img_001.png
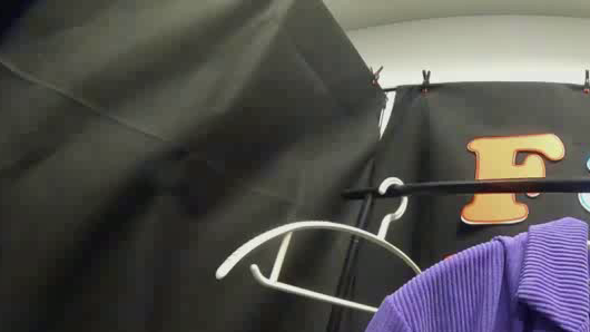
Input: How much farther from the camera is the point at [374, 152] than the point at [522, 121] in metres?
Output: Around 0.298 meters
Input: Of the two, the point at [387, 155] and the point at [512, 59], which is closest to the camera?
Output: The point at [387, 155]
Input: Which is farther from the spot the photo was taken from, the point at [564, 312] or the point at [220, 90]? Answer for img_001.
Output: The point at [220, 90]
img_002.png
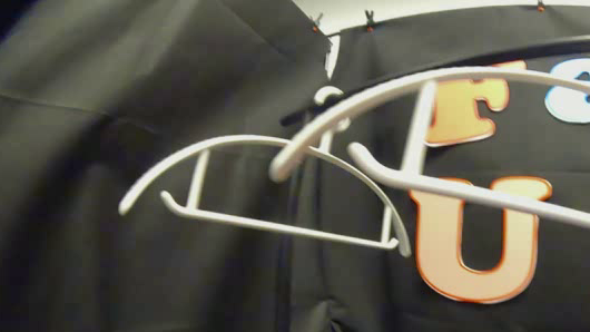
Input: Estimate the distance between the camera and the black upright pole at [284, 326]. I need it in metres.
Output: Around 0.355 meters
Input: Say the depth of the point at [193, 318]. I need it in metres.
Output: Around 0.597 meters
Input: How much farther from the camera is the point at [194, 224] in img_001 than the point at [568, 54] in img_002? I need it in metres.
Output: 0.428 meters
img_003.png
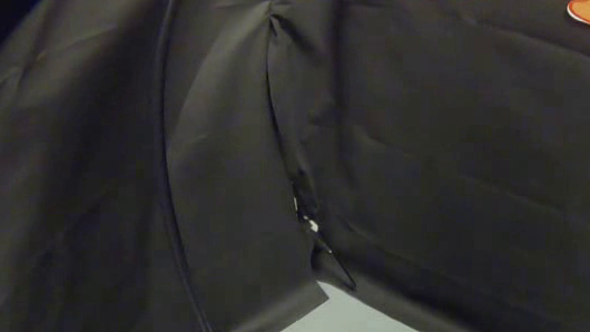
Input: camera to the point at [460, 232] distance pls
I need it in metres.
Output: Around 0.688 meters
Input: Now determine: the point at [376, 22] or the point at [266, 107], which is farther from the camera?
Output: The point at [266, 107]
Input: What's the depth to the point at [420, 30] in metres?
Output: Around 0.625 meters
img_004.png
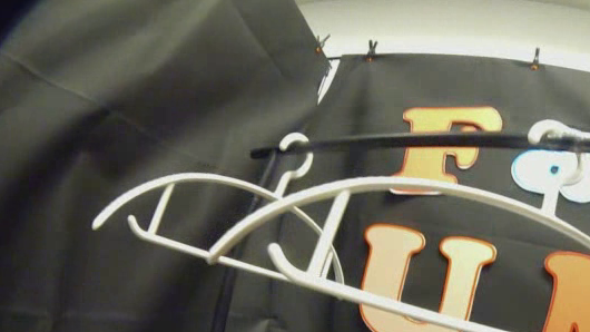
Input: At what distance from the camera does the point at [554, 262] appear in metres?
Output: Around 0.542 meters
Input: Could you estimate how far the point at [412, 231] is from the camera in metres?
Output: Around 0.784 meters
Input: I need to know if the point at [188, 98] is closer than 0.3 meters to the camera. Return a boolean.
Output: False
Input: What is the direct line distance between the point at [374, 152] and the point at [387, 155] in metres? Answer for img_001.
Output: Around 0.061 meters
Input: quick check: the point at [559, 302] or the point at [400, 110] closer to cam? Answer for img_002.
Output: The point at [559, 302]
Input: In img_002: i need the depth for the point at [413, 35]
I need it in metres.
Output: Around 1.011 meters
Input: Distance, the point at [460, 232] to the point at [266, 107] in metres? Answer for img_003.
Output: Around 0.550 meters
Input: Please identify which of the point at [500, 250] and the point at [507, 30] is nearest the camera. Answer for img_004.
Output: The point at [500, 250]
